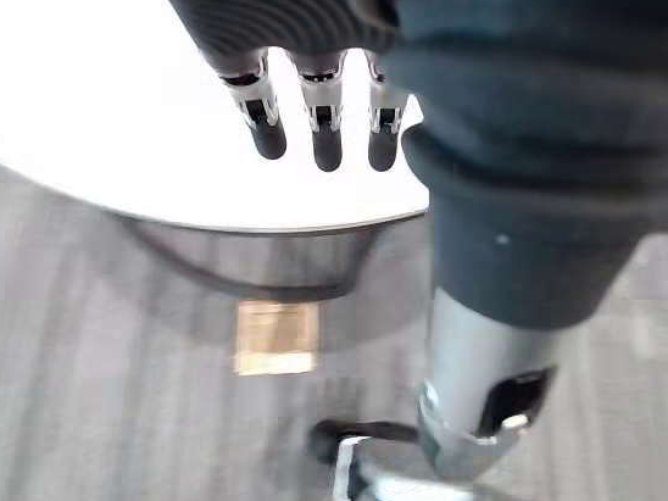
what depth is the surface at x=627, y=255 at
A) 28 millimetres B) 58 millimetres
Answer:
B) 58 millimetres
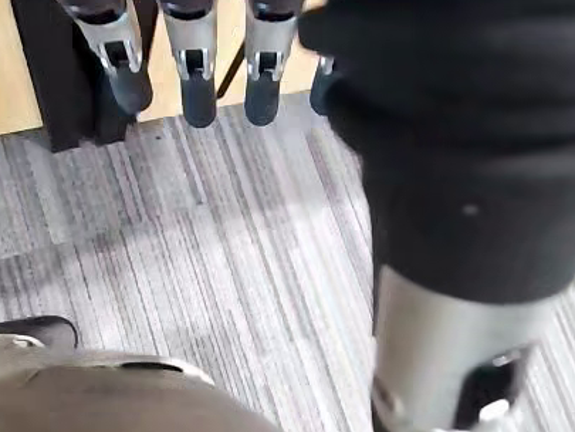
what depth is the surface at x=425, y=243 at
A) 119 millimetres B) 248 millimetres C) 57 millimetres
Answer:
C) 57 millimetres
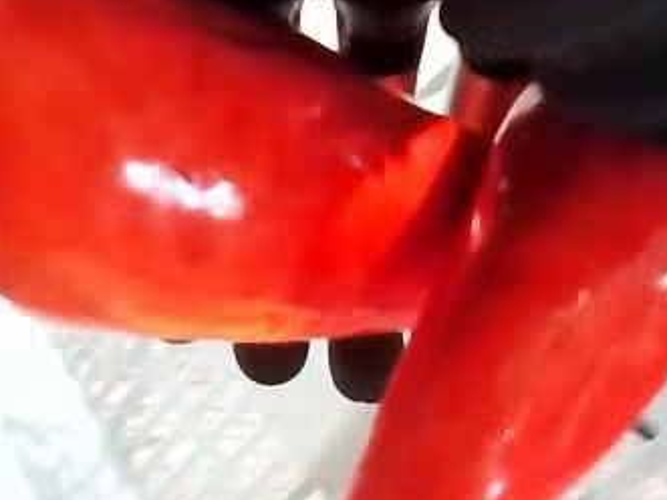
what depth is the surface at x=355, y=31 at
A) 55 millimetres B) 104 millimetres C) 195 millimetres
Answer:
B) 104 millimetres
